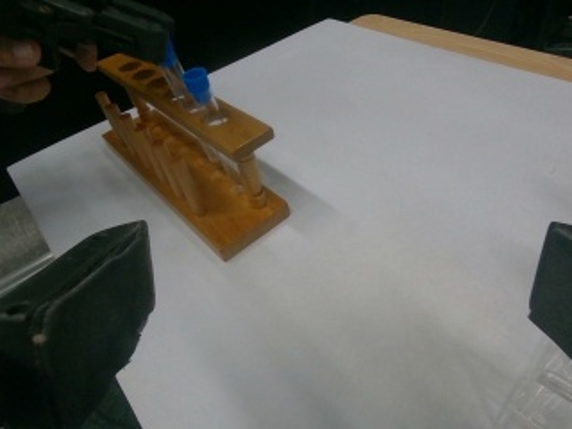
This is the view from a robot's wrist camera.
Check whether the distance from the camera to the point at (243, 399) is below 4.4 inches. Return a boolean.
false
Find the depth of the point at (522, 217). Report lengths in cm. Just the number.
29
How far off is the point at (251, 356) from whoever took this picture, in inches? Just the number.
10
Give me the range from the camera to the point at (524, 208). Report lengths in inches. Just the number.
11
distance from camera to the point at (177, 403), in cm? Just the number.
23
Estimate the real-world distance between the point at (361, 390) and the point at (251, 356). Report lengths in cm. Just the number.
7
